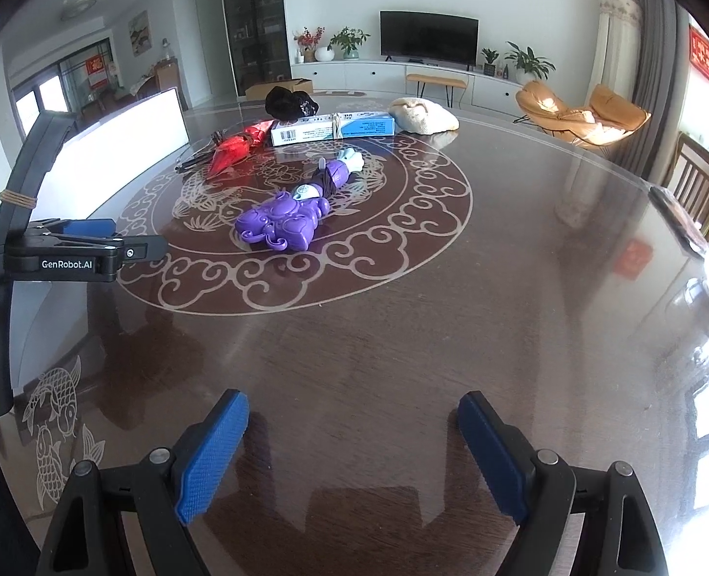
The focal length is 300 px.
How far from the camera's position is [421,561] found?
72mm

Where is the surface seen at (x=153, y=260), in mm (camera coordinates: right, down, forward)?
(-137, -22, 173)

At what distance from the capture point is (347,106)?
1.442 feet

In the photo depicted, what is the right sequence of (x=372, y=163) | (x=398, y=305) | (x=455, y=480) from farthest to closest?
(x=372, y=163) → (x=398, y=305) → (x=455, y=480)

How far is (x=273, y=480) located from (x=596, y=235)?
29.5 cm

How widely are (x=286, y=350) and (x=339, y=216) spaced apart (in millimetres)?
108

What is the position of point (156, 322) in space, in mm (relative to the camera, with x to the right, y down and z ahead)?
(-117, 18, 149)

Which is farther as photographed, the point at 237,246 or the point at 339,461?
the point at 237,246

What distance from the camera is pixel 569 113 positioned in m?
1.10

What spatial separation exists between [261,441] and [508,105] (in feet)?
9.27

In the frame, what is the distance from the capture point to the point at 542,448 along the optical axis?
97 mm

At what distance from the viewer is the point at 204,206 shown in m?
0.23

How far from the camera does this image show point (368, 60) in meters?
2.21

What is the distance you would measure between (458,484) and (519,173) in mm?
298

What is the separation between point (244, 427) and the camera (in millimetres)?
103

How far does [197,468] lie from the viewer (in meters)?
0.06

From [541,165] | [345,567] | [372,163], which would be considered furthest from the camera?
[541,165]

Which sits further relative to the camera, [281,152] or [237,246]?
[281,152]

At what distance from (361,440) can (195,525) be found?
0.264ft

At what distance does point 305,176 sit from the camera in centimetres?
25.3

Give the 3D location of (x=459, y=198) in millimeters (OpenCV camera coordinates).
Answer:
(84, -73, 224)

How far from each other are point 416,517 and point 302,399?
68mm
